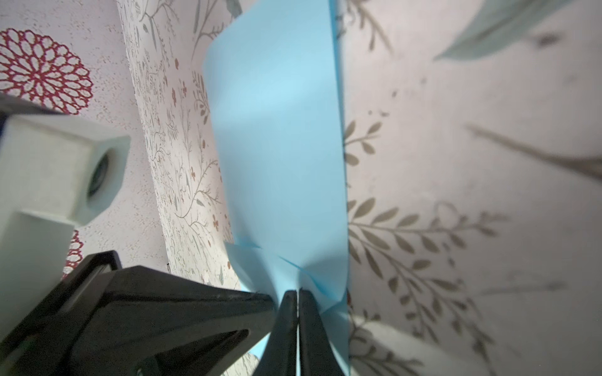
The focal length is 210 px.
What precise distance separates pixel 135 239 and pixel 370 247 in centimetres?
72.9

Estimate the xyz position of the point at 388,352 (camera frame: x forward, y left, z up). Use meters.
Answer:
(0.068, -0.029, -0.051)

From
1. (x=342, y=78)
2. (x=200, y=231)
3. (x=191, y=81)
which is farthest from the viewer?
(x=200, y=231)

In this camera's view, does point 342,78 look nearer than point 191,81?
Yes

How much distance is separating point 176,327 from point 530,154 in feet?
0.405

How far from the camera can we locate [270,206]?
0.106 meters

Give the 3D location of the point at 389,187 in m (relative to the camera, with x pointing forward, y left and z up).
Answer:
(0.057, -0.024, -0.001)

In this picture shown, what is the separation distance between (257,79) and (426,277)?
92 millimetres

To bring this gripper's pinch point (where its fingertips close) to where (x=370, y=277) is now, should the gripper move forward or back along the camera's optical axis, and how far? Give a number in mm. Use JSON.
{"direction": "back", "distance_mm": 26}

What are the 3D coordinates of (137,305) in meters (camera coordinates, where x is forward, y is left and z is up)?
(0.092, 0.072, -0.051)

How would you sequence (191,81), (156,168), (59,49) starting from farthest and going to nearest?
(59,49)
(156,168)
(191,81)

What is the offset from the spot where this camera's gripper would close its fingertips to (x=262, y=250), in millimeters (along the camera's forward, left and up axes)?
(27, 21, 14)

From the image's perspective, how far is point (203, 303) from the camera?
0.338 ft

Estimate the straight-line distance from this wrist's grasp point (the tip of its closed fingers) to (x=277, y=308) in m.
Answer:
0.033

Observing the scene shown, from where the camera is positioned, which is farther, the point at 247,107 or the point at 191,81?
the point at 191,81

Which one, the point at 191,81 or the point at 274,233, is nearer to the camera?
the point at 274,233

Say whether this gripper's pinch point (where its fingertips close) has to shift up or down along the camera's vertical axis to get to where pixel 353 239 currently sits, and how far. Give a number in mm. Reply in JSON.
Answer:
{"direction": "up", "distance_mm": 33}

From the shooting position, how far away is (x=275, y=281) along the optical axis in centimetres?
11.7

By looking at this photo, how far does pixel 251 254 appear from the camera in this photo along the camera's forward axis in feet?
0.434

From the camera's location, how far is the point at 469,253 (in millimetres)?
46

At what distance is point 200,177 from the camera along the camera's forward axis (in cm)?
19.7

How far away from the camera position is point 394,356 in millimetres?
66

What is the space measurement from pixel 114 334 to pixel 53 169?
0.197 feet

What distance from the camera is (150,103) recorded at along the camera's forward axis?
35.0 cm

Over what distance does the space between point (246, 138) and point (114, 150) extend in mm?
54

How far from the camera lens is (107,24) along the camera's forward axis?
1.691ft

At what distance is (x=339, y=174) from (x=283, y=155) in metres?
0.028
